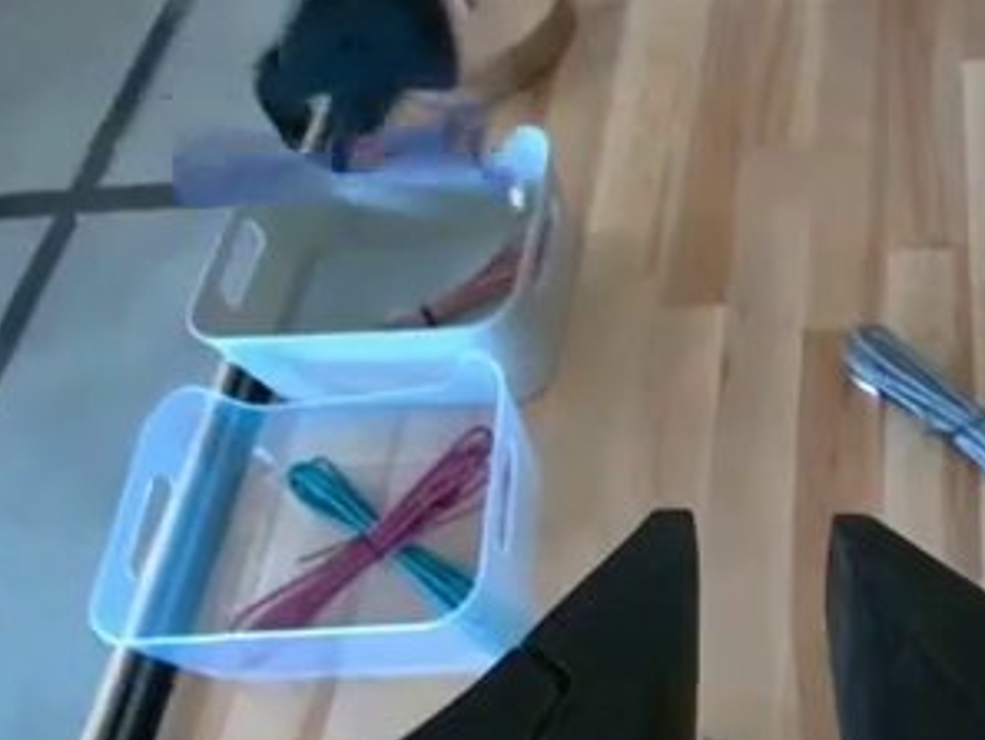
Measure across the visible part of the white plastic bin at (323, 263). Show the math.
Actual span ≈ 20.0 cm
Edge pixels: (215, 351), (576, 248)
Span in pixels = √((576 − 215)² + (351 − 248)²) = 375 px
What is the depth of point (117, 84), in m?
2.428
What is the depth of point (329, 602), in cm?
54.2
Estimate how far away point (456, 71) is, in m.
0.413
